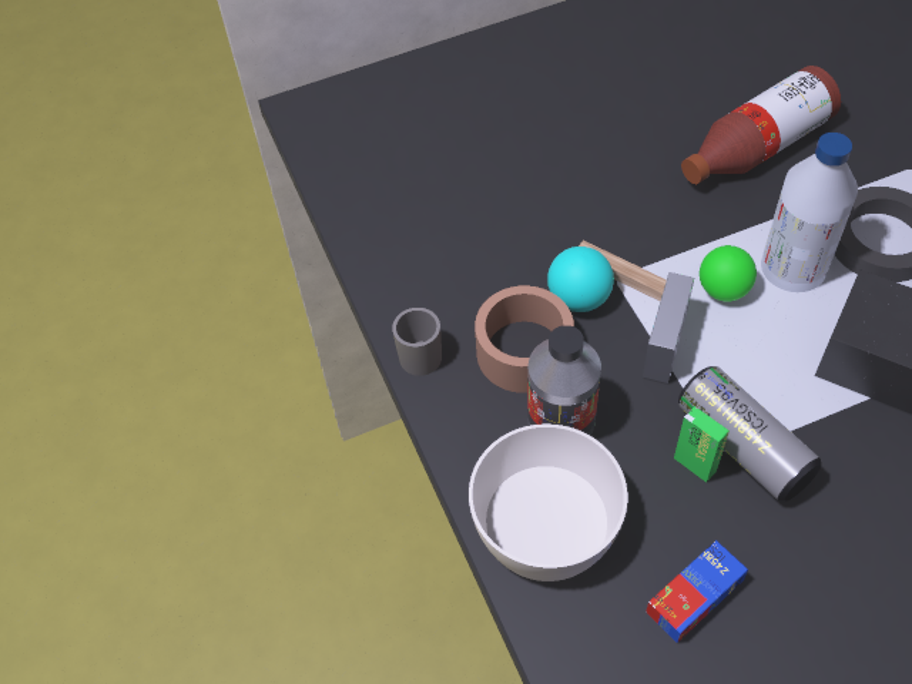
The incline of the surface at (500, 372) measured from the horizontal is 90°.
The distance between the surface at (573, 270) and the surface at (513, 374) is 12.2 cm.
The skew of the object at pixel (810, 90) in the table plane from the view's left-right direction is 36°.
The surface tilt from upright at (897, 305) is 90°.
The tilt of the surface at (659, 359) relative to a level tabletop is 90°.
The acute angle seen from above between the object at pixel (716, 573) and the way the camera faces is 54°.
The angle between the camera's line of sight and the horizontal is 56°.
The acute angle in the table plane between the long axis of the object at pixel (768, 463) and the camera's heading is 33°.
